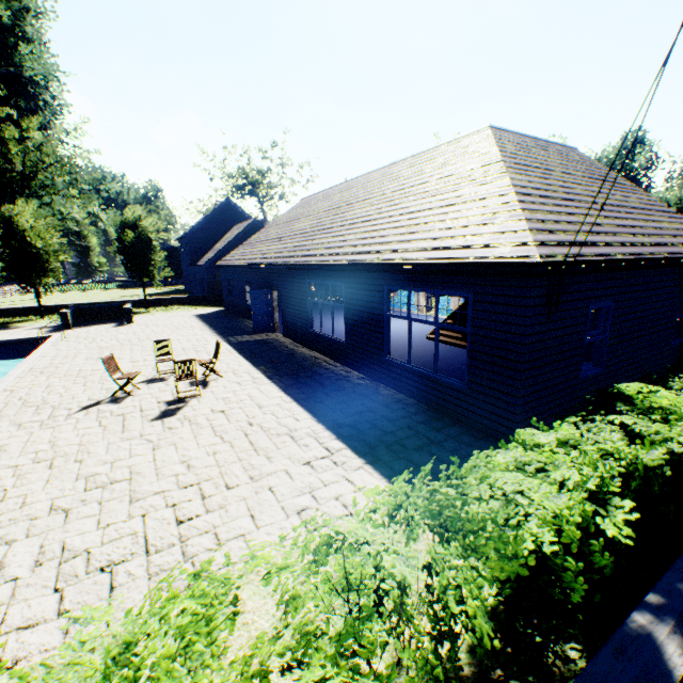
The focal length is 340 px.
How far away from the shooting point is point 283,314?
16234 millimetres

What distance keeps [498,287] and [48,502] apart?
830 cm

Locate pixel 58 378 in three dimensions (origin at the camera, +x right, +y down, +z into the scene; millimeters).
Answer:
(-9276, 1205, 11180)

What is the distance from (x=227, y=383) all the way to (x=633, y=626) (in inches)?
379

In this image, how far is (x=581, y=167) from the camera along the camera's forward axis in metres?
11.8

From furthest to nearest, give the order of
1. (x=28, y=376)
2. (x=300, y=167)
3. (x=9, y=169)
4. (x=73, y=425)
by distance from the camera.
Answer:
1. (x=300, y=167)
2. (x=9, y=169)
3. (x=28, y=376)
4. (x=73, y=425)

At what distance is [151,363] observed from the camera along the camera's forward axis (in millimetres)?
12633

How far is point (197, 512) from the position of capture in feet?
16.4

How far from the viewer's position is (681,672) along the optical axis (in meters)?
2.32

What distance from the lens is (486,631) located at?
1813mm

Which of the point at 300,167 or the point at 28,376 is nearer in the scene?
the point at 28,376

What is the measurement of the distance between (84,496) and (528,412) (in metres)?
7.81

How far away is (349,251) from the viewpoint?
1084 cm

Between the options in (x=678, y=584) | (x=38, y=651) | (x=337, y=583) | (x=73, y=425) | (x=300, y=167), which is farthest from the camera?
(x=300, y=167)

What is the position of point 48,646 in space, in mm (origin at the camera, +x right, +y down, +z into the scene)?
(-2818, 2931, 3285)

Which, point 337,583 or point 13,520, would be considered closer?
point 337,583

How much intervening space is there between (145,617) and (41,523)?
4.58m

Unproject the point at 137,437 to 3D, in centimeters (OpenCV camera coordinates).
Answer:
(-434, 203, 725)

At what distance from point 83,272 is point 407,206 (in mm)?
85727

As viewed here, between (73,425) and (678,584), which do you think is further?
(73,425)

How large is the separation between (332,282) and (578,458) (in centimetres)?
945

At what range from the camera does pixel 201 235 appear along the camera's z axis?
4100 cm

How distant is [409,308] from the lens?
851 centimetres
